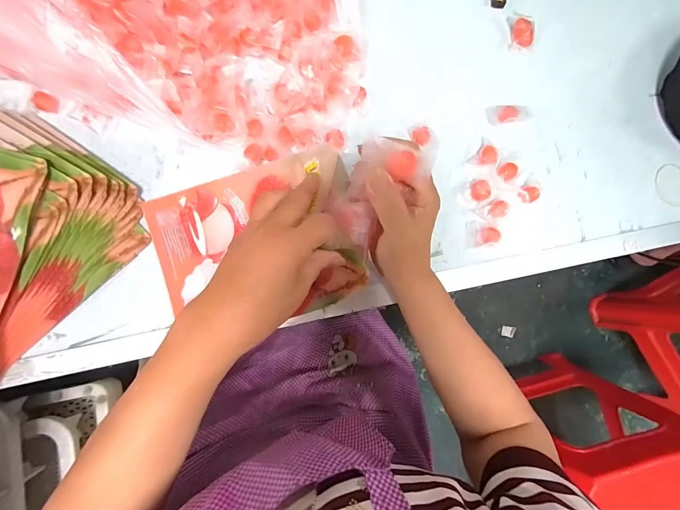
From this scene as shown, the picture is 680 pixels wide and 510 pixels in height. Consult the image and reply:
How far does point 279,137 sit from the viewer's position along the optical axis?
36.6cm

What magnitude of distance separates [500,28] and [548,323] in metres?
0.957

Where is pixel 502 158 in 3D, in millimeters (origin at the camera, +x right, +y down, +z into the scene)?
(193, -114, 394)

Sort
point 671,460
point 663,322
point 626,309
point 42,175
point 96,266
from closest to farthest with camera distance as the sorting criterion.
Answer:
point 42,175, point 96,266, point 671,460, point 663,322, point 626,309

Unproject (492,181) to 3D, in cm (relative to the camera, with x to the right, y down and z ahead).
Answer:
(17.6, -8.5, 38.4)

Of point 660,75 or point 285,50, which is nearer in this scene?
point 285,50

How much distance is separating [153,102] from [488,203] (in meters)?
0.366

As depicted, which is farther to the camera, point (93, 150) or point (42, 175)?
point (93, 150)

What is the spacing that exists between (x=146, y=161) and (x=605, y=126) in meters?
0.540

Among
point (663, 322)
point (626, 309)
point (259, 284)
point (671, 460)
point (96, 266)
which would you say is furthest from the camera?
point (626, 309)

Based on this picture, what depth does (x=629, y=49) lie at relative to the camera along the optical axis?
1.381 ft

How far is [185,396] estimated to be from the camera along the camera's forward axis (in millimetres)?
234

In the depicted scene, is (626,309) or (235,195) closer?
(235,195)

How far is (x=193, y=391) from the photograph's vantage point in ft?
0.770

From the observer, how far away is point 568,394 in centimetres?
110.1

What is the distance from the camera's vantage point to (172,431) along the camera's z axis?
241 mm

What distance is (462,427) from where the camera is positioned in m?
0.336

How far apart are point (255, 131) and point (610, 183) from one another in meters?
0.420

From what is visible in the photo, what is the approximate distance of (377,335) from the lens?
44.8 cm

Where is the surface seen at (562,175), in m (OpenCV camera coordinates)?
(0.266, -0.095, 0.398)

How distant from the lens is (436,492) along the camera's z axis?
0.768ft

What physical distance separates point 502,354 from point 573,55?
869mm

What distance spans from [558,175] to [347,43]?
28.9 cm
